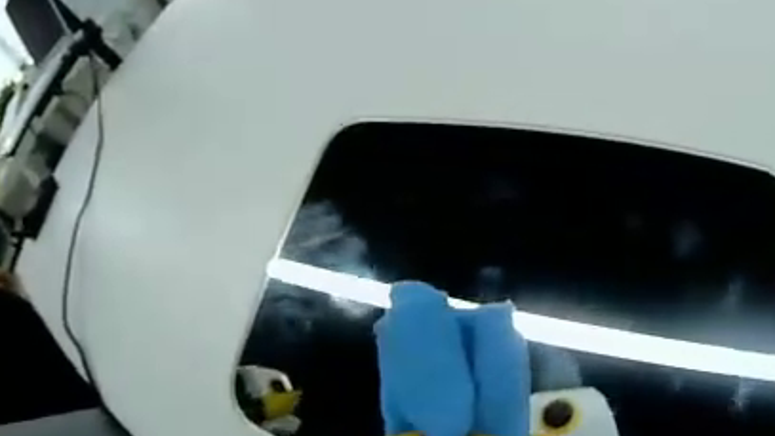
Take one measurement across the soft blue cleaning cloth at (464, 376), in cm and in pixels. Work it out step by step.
True size ≈ 4.4 cm
Opposite edges: (381, 383), (527, 371)
Size in the image = √((527 - 381)² + (383 - 371)²) = 146 px
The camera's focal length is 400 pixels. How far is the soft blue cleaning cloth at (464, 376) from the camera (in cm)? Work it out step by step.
Distance from the camera = focal length × true size / size in the image = 400 × 4.4 / 146 = 12.1 cm
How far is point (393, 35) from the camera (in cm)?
23.6
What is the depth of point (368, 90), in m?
0.218
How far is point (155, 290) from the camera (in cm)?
21.7
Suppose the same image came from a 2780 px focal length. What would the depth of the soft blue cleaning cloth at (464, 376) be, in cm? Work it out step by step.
Distance from the camera = focal length × true size / size in the image = 2780 × 4.4 / 146 = 83.8 cm
